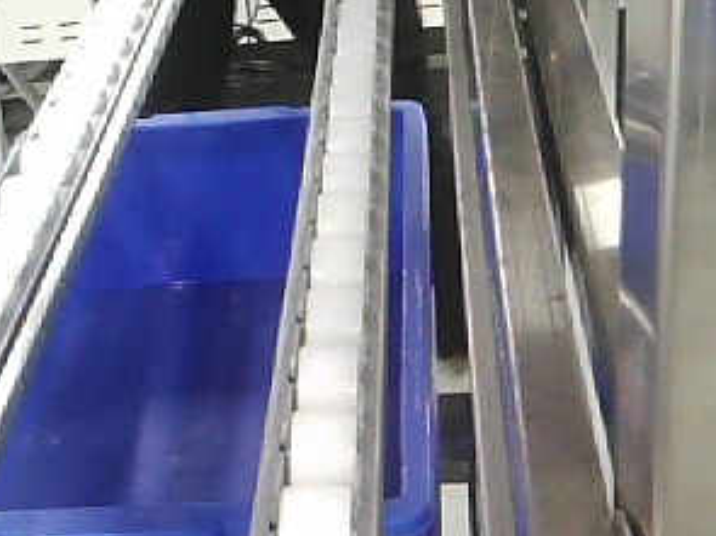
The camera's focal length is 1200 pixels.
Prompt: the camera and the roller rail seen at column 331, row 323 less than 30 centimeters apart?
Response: Nope.

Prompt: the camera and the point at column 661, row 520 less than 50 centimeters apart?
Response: Yep.

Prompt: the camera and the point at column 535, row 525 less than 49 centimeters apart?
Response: Yep.

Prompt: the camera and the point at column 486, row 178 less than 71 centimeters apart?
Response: Yep.

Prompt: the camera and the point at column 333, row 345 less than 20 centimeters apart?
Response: Nope.

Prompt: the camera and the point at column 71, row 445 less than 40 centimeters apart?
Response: Nope.

